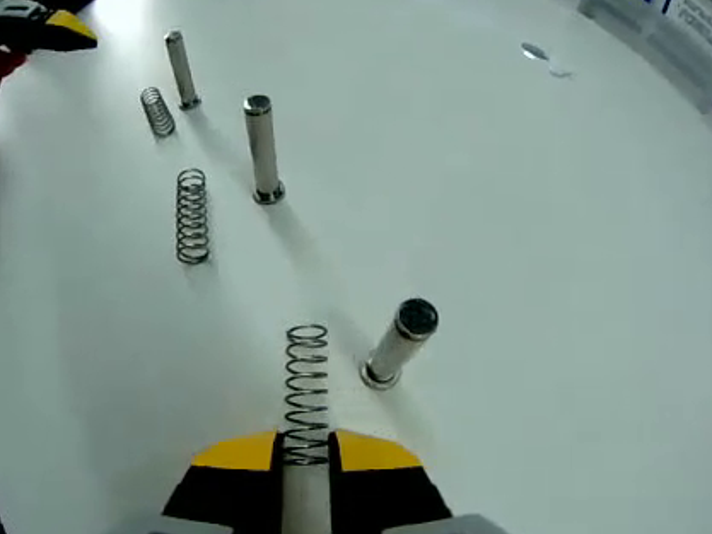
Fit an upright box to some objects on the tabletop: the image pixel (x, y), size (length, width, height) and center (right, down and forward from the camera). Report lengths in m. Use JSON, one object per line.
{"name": "metal pin", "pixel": [417, 319], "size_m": [0.013, 0.012, 0.056], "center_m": [0.012, 0.028, 0.118]}
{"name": "metal pin", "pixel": [258, 111], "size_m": [0.013, 0.009, 0.057], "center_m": [-0.041, -0.050, 0.155]}

